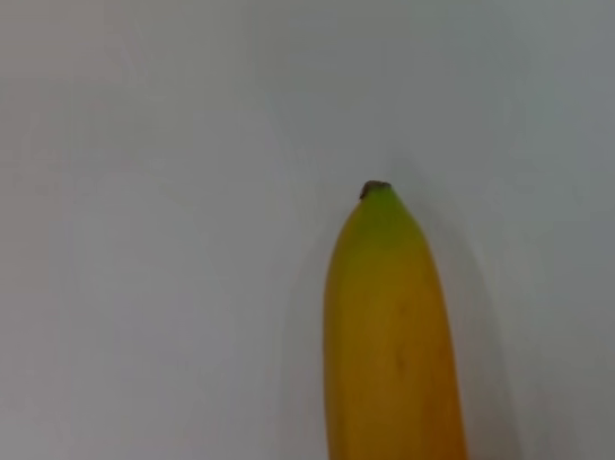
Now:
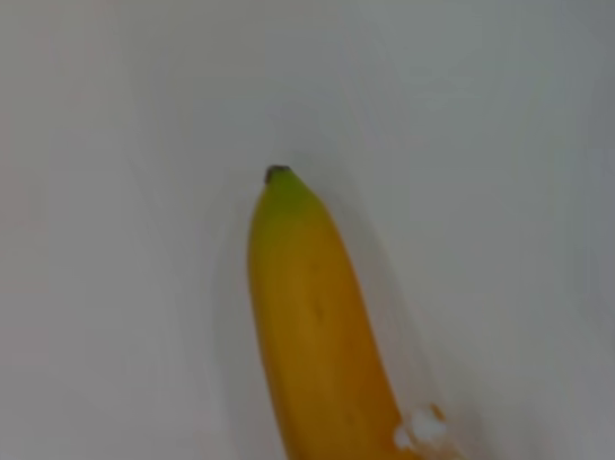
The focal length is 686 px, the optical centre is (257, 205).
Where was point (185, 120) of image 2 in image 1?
[267, 27]
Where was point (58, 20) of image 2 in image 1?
out of view
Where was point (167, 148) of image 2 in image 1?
[246, 57]
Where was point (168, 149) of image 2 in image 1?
[247, 58]
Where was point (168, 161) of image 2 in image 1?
[247, 71]
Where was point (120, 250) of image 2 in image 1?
[193, 163]
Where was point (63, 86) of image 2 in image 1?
out of view
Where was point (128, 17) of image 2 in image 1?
out of view
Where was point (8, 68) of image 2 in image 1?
out of view
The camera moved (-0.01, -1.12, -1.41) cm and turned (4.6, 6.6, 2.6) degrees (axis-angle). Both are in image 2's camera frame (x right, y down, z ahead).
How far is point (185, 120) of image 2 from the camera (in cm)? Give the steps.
In image 1: (267, 27)
Lens distortion: small
Without the rotation = (267, 27) rotated by (-4.6, -6.6, -2.6) degrees = (181, 85)
Parallax in y = 85 - 120 = -35 px
Pixels from centre = 85 - 205 = -120 px
Depth = (focal length * move down - pixels from centre * move ahead) / parallax = (686 * (-1.12) - (-120) * (-1.41)) / (-35) = (-768.32 - 169.2) / (-35) = -937.52 / (-35) = 26.8 cm
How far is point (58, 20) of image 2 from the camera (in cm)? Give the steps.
In image 1: out of view, so can't triangulate
Estimated depth ~ 29.7 cm
